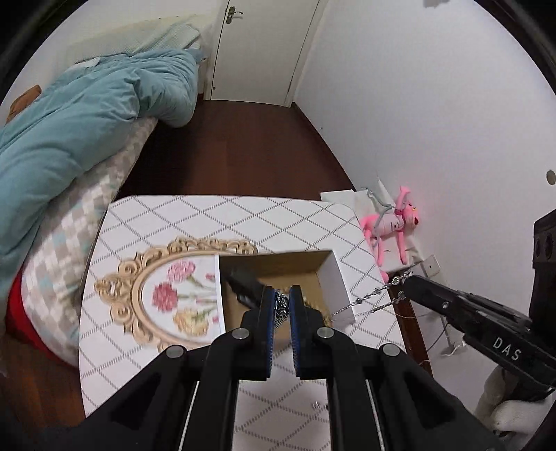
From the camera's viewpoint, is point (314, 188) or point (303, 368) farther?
point (314, 188)

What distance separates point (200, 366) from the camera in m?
0.072

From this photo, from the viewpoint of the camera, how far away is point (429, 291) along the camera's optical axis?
12.4cm

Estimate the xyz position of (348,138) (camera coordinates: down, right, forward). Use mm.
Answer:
(-634, 445, 1242)

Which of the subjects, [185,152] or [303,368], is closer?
[303,368]

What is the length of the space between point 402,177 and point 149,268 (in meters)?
1.025

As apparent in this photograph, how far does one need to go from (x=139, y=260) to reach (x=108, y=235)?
9.6 cm

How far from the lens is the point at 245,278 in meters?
0.284

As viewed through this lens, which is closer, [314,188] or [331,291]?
[331,291]

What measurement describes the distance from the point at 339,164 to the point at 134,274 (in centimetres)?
137.9

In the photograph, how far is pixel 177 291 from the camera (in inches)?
11.70

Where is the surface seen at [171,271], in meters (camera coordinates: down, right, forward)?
(0.059, -0.177, 0.314)

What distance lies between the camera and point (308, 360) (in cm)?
7.3

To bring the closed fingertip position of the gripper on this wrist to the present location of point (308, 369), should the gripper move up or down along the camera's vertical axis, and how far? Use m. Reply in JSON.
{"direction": "down", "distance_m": 0.017}

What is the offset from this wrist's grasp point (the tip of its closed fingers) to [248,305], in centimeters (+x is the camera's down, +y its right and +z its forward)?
(7.0, -4.7, 17.9)

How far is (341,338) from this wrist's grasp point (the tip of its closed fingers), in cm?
5.8

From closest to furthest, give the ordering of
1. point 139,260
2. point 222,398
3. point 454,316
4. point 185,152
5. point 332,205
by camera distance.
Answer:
point 222,398 < point 454,316 < point 139,260 < point 332,205 < point 185,152

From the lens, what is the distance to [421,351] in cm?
71.7

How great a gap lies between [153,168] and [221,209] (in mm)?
958

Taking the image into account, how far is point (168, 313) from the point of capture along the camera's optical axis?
0.273 m

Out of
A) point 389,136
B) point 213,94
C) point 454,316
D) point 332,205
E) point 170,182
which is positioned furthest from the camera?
point 213,94

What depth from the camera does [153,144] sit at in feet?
3.874

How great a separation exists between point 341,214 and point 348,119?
105.8 cm

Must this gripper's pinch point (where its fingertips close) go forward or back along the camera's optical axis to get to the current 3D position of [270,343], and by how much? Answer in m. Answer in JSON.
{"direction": "back", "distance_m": 0.046}

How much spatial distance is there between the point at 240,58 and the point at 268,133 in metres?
0.920

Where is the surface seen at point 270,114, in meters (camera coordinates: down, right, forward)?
(-1.186, -0.091, 1.838)

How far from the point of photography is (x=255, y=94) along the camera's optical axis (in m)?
1.865
